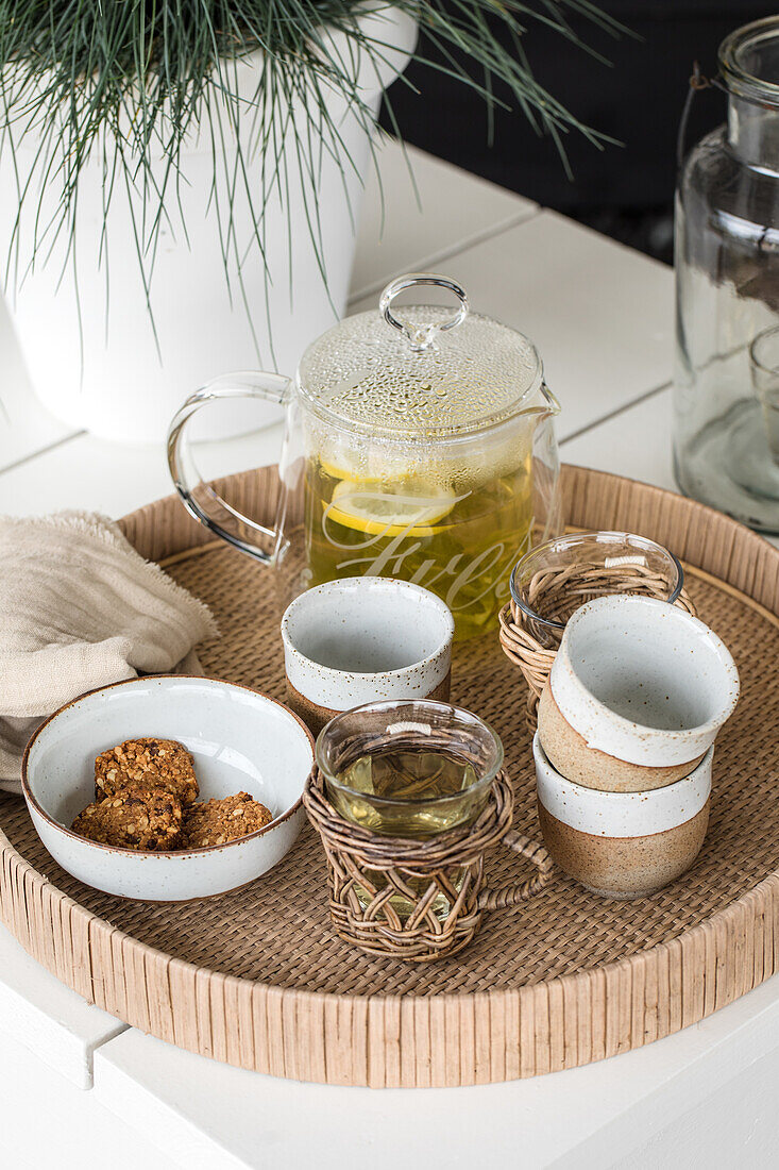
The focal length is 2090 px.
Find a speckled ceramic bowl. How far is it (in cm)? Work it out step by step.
Pixel: (221, 769)
Edges: (24, 792), (310, 769)
Apparent span = √((310 − 24)² + (792 − 769)²) = 287 px
Real span ≈ 13.7 cm
Distance = focal length × real span / apparent span = 2090 × 13.7 / 287 = 99.8 cm
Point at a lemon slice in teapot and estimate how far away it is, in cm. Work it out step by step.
Pixel: (390, 507)
Edges: (327, 507), (451, 510)
Apparent span = √((451 − 327)² + (510 − 507)²) = 124 px
Real span ≈ 6.2 cm
Distance = focal length × real span / apparent span = 2090 × 6.2 / 124 = 104.5 cm
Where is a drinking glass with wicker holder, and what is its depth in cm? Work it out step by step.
Pixel: (422, 865)
Edges: (394, 703), (434, 958)
Apparent span = √((434 − 394)² + (958 − 703)²) = 258 px
Real span ≈ 11.2 cm
Distance = focal length × real span / apparent span = 2090 × 11.2 / 258 = 90.7 cm
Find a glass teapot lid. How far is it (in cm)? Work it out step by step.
Pixel: (419, 369)
Edges: (300, 371), (541, 364)
Apparent span = √((541 − 300)² + (371 − 364)²) = 241 px
Real span ≈ 12.2 cm
Distance = focal length × real span / apparent span = 2090 × 12.2 / 241 = 105.8 cm
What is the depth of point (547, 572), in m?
1.004
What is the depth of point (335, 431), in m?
1.058
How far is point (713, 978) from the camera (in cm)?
92.8
